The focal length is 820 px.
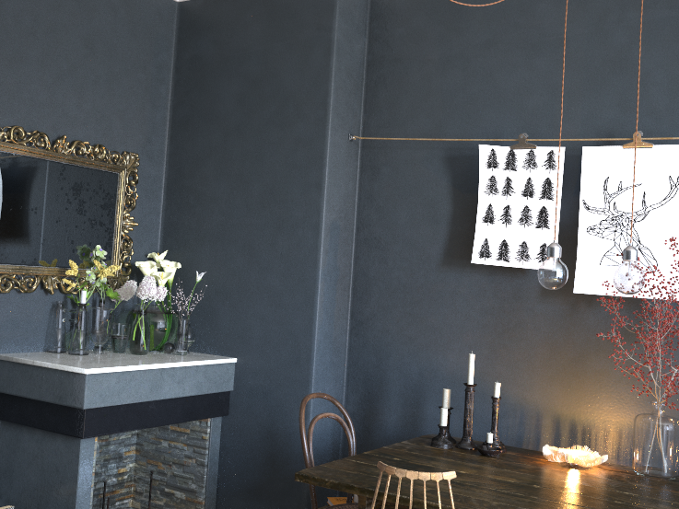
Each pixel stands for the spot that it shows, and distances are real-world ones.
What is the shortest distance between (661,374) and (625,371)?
146 mm

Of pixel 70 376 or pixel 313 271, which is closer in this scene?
pixel 70 376

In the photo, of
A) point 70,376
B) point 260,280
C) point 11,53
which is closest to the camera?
point 70,376

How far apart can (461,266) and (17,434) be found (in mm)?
2210

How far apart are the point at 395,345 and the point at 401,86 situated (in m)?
1.33

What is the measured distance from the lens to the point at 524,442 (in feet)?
12.3

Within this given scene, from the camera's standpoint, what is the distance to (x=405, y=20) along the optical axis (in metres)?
4.21

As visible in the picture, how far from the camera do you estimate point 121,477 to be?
14.4ft

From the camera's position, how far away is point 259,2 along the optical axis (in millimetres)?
4349

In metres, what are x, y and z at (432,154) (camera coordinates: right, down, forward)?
(0.47, -0.50, 4.08)

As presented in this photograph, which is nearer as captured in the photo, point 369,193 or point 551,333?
point 551,333

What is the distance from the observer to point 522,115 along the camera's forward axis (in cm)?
384

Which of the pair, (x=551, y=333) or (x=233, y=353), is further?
(x=233, y=353)

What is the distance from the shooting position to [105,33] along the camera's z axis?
13.9 feet

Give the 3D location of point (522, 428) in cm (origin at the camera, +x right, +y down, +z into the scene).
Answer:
(84, 80, 376)

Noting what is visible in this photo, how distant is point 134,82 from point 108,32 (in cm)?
30

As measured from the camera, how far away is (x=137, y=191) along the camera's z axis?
4465 mm

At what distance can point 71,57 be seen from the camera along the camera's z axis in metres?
4.05

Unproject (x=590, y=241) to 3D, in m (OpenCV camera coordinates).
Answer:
(1.09, -0.06, 3.55)

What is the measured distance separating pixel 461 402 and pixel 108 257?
6.42 feet

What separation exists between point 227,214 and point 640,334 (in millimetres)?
2155

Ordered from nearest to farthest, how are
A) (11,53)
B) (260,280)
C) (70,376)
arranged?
(70,376) < (11,53) < (260,280)

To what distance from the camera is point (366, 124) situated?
14.1 feet
